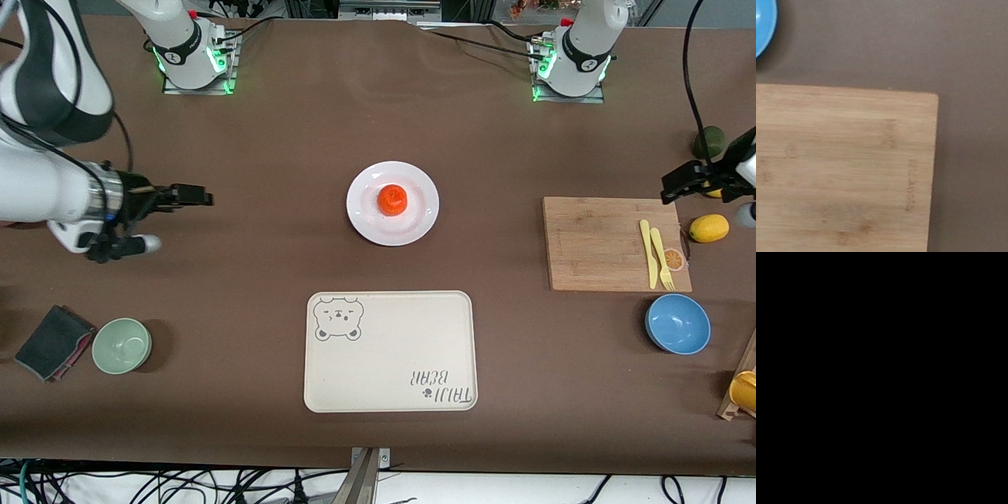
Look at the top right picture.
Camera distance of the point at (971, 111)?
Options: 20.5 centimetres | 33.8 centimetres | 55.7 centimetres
55.7 centimetres
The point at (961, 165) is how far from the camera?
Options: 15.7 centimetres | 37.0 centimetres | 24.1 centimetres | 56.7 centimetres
56.7 centimetres
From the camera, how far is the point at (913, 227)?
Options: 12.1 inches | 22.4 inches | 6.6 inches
22.4 inches
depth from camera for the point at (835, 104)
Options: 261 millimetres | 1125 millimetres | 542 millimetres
542 millimetres
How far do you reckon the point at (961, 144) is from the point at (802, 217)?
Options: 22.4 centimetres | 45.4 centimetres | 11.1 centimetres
22.4 centimetres
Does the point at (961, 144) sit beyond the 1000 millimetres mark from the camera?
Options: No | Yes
No
